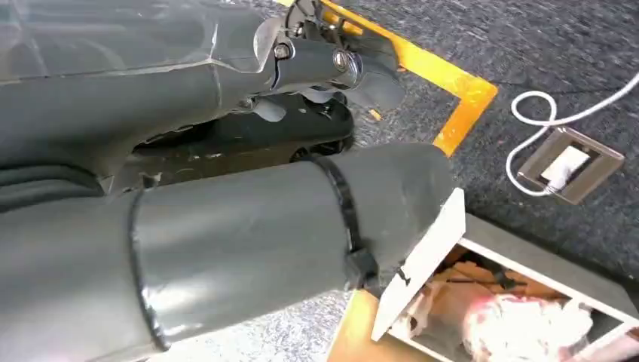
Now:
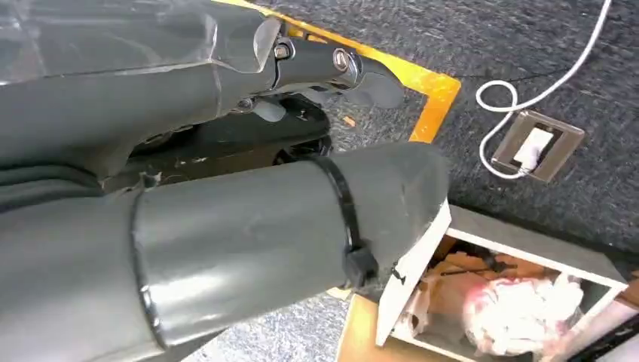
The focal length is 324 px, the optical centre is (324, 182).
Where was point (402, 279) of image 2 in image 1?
[406, 280]
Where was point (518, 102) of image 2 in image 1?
[557, 117]
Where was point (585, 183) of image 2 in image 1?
[614, 211]
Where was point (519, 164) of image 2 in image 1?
[547, 181]
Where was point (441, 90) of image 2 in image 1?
[475, 94]
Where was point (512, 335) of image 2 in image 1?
[510, 351]
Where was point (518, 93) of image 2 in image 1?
[557, 107]
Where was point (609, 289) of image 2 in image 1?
[621, 323]
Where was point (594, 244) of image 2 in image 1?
[613, 275]
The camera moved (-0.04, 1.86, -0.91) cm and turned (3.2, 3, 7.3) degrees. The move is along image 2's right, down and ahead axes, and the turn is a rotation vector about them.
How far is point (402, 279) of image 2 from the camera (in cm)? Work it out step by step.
In image 1: (406, 280)
Lens distortion: small
Without the rotation = (406, 280) rotated by (-3.2, -3, -7.3) degrees = (402, 288)
Shift in y = 288 − 279 = 9 px, too small to triangulate
Depth by eye ≈ 71.3 cm
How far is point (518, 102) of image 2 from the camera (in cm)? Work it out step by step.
In image 1: (557, 117)
Lens distortion: small
Without the rotation = (557, 117) rotated by (-3.2, -3, -7.3) degrees = (521, 111)
Shift in y = 111 − 102 = 9 px, too small to triangulate
Depth by eye ≈ 60.1 cm
